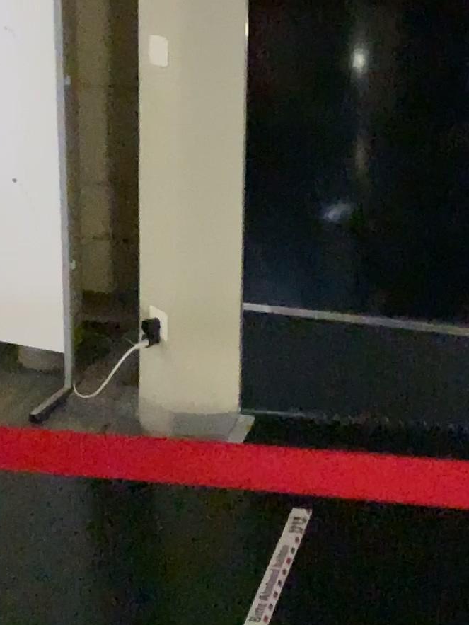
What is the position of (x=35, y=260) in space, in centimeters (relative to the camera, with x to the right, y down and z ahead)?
(-65, -17, 372)

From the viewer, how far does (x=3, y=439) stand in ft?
4.01

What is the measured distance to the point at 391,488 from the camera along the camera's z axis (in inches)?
45.2

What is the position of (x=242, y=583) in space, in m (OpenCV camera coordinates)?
(0.02, 0.59, 2.60)

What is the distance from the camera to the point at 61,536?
2.78 m

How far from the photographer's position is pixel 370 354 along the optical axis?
3.12 meters

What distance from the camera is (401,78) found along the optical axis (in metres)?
2.84

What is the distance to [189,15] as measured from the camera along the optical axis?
296 cm

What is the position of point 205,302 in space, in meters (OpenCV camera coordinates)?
(-0.08, -0.03, 3.27)

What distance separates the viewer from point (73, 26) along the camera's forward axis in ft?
11.7

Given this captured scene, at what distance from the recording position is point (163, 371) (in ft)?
11.4

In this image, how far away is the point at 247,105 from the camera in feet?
9.82
